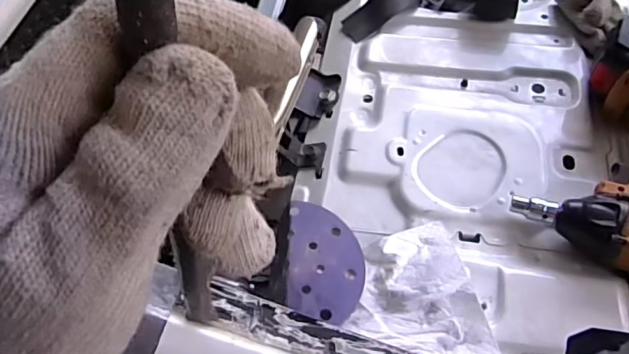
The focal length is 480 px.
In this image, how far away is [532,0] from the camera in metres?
0.613

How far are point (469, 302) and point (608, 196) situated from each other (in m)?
0.151

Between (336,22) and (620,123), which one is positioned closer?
(620,123)

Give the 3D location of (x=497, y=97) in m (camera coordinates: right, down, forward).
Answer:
(0.202, -0.088, 0.521)

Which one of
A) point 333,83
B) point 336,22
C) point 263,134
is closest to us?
point 263,134

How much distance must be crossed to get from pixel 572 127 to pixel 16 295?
522 millimetres

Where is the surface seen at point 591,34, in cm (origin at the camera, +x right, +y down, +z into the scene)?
(31.8, -16.3, 53.7)

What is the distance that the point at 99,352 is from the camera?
0.128 metres

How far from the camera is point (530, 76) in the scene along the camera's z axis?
537 millimetres

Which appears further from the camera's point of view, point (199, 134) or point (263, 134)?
point (263, 134)

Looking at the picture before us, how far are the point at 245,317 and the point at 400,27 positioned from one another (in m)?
0.436

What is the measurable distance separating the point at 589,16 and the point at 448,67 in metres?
0.165

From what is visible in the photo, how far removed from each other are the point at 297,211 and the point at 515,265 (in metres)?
0.208

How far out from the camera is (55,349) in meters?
0.119

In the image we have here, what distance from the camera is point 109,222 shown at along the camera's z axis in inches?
4.57

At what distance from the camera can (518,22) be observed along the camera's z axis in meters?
0.592

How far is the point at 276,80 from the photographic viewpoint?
14.5 centimetres

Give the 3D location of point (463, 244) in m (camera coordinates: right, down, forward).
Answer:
(0.138, 0.062, 0.435)

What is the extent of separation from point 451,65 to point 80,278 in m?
0.495

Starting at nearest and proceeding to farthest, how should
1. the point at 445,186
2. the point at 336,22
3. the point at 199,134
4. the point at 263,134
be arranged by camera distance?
the point at 199,134 → the point at 263,134 → the point at 445,186 → the point at 336,22

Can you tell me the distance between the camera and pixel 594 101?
501 mm

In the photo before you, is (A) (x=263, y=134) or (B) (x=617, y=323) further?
(B) (x=617, y=323)

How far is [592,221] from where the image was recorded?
38.6 centimetres
